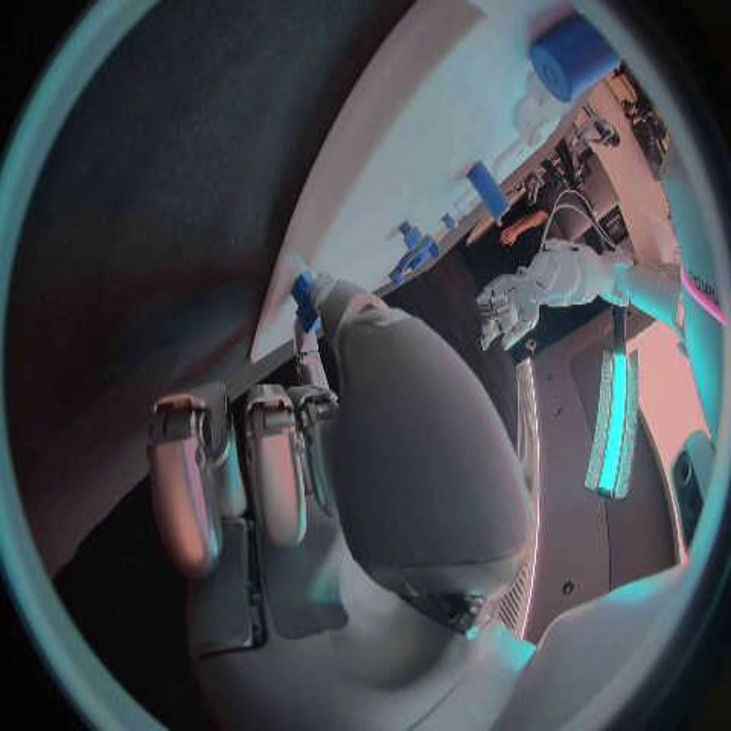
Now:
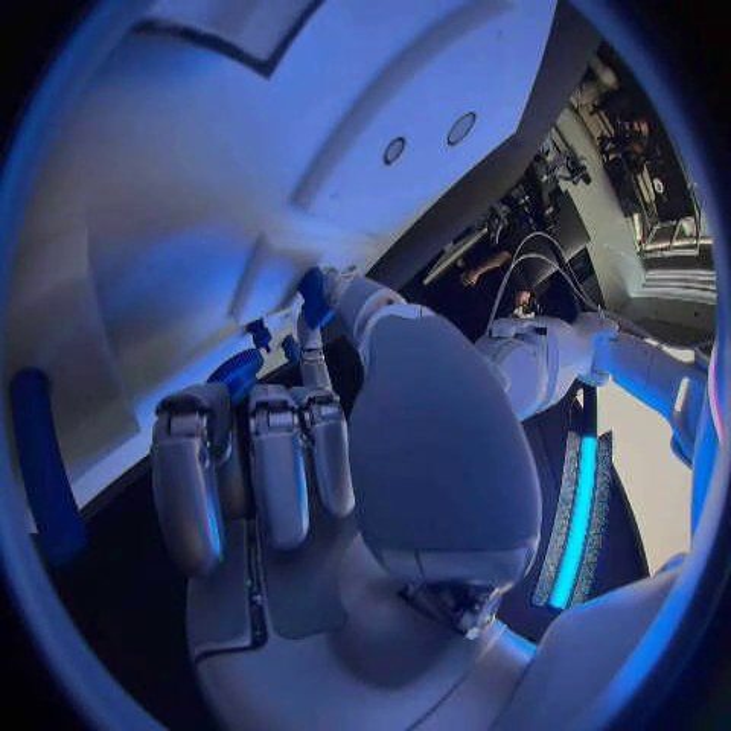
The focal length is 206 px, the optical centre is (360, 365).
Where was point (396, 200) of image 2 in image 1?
[507, 170]
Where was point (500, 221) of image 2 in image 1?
[537, 181]
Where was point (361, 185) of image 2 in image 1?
[506, 164]
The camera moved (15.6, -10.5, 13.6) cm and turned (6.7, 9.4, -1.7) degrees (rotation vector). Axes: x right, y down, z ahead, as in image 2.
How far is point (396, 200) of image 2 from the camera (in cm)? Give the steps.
In image 1: (507, 170)
Lens distortion: too large to triangulate
Estimated depth ≈ 12.0 cm
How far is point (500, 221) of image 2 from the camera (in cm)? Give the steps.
In image 1: (537, 181)
Lens distortion: too large to triangulate
Estimated depth ≈ 90.4 cm
